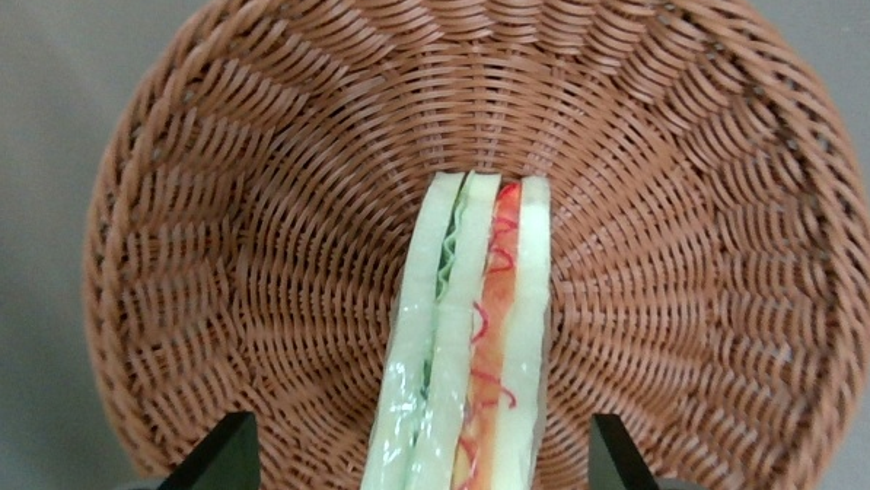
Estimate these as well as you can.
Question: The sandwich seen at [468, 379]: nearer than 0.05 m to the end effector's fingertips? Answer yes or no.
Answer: Yes.

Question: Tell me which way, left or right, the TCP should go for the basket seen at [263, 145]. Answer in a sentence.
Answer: To center on the basket seen at [263, 145], the arm must translate left.

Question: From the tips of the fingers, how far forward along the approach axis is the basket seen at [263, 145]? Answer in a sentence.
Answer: In the gripper's forward direction, the gap from the tips to the basket seen at [263, 145] measures 3.5 in.

